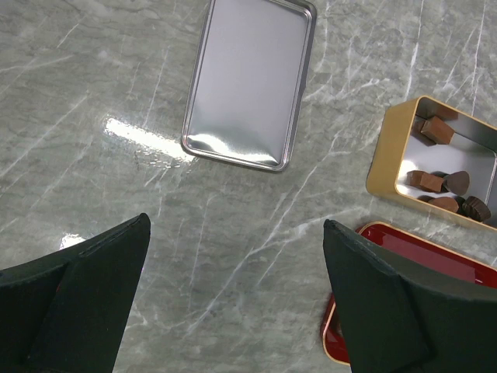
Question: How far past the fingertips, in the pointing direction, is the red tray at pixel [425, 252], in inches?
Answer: 4.2 inches from the fingertips.

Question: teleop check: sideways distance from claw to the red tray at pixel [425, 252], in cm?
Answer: 23.6 centimetres right.

